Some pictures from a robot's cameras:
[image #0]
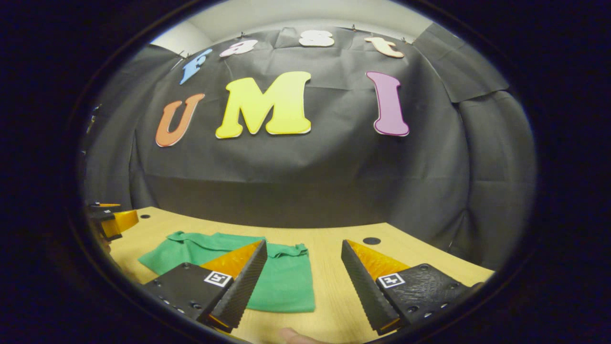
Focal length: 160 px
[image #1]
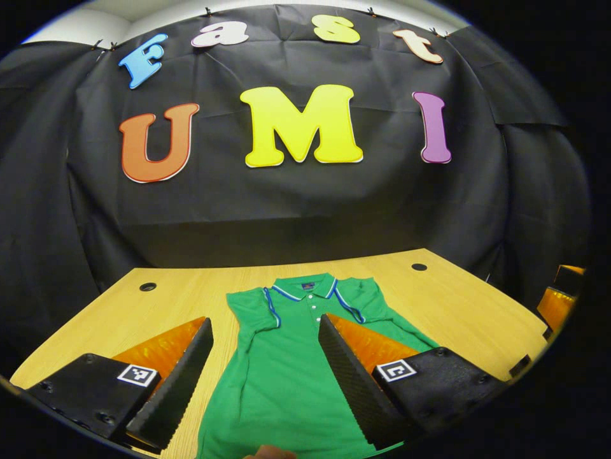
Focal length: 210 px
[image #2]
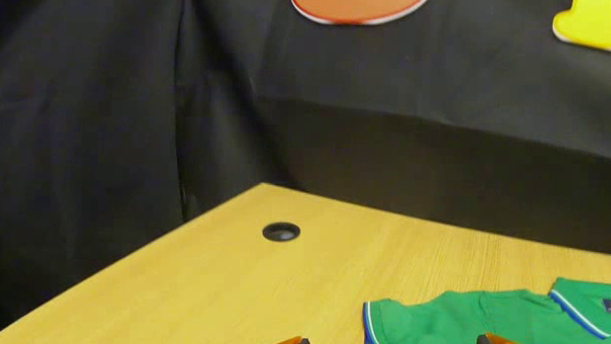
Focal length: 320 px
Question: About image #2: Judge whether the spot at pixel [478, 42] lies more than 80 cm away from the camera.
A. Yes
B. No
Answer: B

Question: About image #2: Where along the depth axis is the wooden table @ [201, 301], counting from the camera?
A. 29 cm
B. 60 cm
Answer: A

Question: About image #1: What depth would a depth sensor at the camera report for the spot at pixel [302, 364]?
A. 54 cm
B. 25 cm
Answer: B

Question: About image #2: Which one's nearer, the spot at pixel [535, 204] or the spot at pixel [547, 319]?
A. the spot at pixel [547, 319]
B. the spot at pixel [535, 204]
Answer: A

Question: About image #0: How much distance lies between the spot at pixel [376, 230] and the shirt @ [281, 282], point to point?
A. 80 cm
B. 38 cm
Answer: B

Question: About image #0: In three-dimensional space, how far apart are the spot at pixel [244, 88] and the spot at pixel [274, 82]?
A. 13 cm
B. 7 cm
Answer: A

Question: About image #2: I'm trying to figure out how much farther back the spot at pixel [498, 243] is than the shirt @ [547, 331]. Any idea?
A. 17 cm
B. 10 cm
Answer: A

